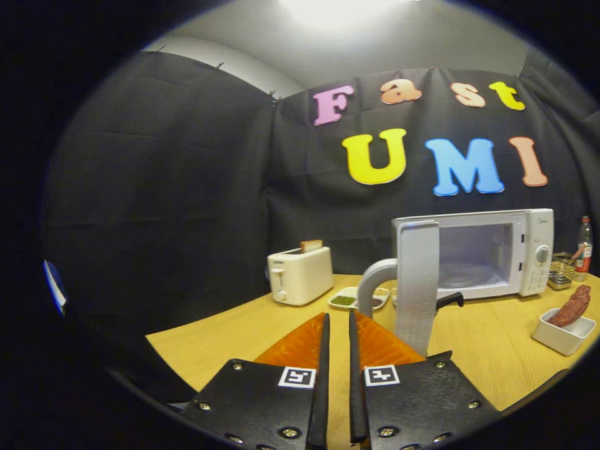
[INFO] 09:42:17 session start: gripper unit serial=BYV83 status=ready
<question>Of the two, the point at (513, 206) and the counter at (484, 350), which is closest to the camera?</question>
<answer>counter at (484, 350)</answer>
<question>How far does the point at (368, 190) lie from the point of view of this shot in centimetres? Number only.</question>
<answer>86.1</answer>
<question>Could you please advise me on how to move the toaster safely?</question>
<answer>Unplug it, let it cool, grip the sides</answer>
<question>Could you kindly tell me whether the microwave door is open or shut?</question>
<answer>The microwave door is open.</answer>
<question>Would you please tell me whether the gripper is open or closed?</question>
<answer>The gripper is slightly open, with a narrow gap between its fingers.</answer>
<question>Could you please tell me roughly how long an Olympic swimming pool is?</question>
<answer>An Olympic swimming pool is 50 metres long.</answer>
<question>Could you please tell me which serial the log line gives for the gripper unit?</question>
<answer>BYV83</answer>
